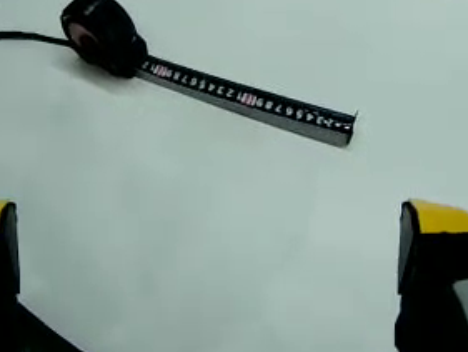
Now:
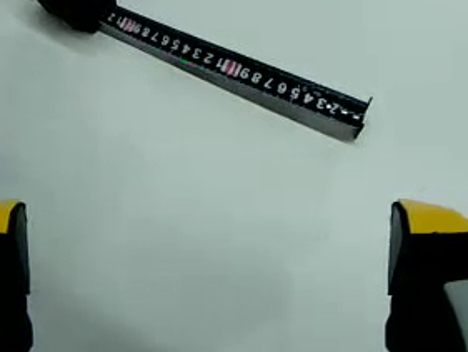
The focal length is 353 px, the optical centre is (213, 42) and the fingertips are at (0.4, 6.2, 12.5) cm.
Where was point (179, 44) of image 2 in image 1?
[205, 83]
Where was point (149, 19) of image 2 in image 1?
[178, 65]
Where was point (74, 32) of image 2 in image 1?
[112, 78]
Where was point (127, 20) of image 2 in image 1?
[160, 67]
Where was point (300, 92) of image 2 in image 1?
[303, 113]
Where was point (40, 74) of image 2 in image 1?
[85, 114]
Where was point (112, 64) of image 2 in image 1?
[146, 102]
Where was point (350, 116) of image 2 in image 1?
[343, 127]
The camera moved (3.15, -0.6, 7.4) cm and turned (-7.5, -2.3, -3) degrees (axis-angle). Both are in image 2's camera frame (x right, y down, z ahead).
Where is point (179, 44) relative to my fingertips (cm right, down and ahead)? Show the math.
In image 1: (205, 83)
Lens distortion: small
With the camera's turn undone = (205, 83) rotated by (7.5, 2.3, 3) degrees = (218, 37)
Disparity in x = 218 - 179 = 39 px
Pixels from centre = 218 - 213 = 5 px
Depth = (focal length * move right - pixels from centre * move ahead) / disparity = (353 * 3.15 - 5 * 7.4) / 39 = (1111.95 - 37) / 39 = 1074.95 / 39 = 27.6 cm
Right of the camera = (x - centre x) * depth / focal length = (179 - 213) * 27.6 / 353 = -2.7 cm
Down from the camera = (y - centre y) * depth / focal length = (44 - 42) * 27.6 / 353 = 0.2 cm
Offset = (right, down, depth) - fingertips = (-2.7, 0.2, 27.6) - (0.4, 6.2, 12.5) = (-3.1, -6.0, 15.1) cm
Would the fingertips close on that exact spot? no
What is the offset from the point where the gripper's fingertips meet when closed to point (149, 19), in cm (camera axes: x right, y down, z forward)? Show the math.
In image 1: (178, 65)
Lens distortion: small
With the camera's turn undone = (178, 65) rotated by (7.5, 2.3, 3) degrees = (192, 17)
Disparity in x = 192 - 149 = 43 px
Pixels from centre = 192 - 213 = -21 px
Depth = (focal length * move right - pixels from centre * move ahead) / disparity = (353 * 3.15 - (-21) * 7.4) / 43 = (1111.95 - (-155.4)) / 43 = 1267.35 / 43 = 29.5 cm
Right of the camera = (x - centre x) * depth / focal length = (149 - 213) * 29.5 / 353 = -5.3 cm
Down from the camera = (y - centre y) * depth / focal length = (19 - 42) * 29.5 / 353 = -1.9 cm
Offset = (right, down, depth) - fingertips = (-5.3, -1.9, 29.5) - (0.4, 6.2, 12.5) = (-5.7, -8.1, 17.0) cm
Would the fingertips close on that exact spot? no
